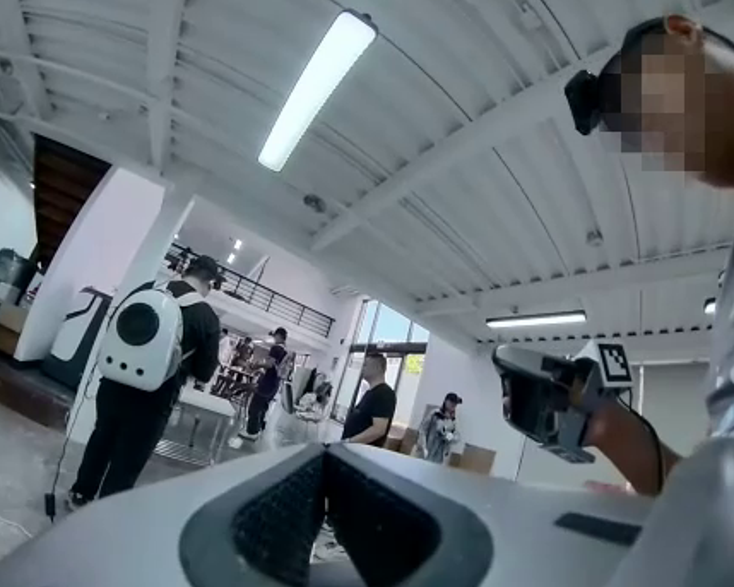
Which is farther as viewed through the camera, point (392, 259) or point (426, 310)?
point (426, 310)

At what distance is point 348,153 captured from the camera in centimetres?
189.2

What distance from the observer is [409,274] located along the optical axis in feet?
11.116

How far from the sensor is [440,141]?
5.399ft

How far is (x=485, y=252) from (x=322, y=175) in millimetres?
1728

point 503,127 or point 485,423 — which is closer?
point 503,127

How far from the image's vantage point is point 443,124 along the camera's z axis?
1528 mm

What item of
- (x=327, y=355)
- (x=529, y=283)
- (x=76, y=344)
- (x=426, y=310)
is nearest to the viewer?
(x=76, y=344)

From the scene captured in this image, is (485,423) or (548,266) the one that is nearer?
(548,266)

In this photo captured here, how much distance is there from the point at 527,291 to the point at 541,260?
0.477 metres

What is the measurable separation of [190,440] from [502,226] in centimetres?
343.9

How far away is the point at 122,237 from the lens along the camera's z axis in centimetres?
224.1

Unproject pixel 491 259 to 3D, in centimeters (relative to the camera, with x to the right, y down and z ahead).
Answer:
(130.3, -36.5, 265.8)

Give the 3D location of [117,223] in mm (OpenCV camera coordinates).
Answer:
(-2793, -903, 2100)

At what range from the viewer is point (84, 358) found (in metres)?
1.544

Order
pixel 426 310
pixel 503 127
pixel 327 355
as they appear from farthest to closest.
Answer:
pixel 327 355, pixel 426 310, pixel 503 127

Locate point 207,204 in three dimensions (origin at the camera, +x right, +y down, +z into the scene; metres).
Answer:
(-1.640, -0.990, 2.358)

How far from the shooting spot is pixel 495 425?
12.959 ft

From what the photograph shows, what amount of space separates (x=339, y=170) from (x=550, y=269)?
2.274m

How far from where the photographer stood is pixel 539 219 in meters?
1.998

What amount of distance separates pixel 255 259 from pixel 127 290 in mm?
3053

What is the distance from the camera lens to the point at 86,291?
5.711 ft

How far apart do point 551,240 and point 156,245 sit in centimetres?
359.9
